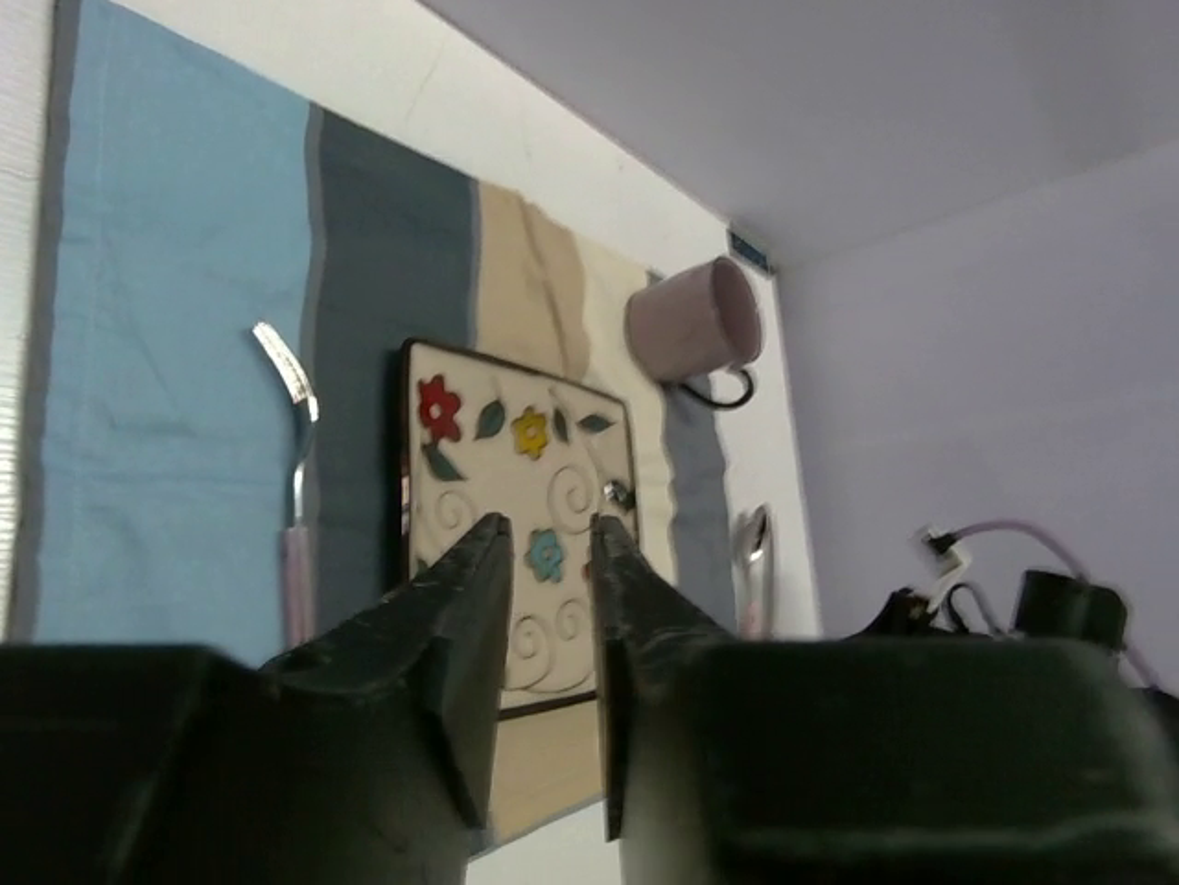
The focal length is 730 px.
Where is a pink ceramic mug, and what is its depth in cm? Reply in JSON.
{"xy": [693, 323], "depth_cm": 56.6}
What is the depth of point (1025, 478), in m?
0.75
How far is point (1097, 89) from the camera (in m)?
0.62
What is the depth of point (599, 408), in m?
0.53
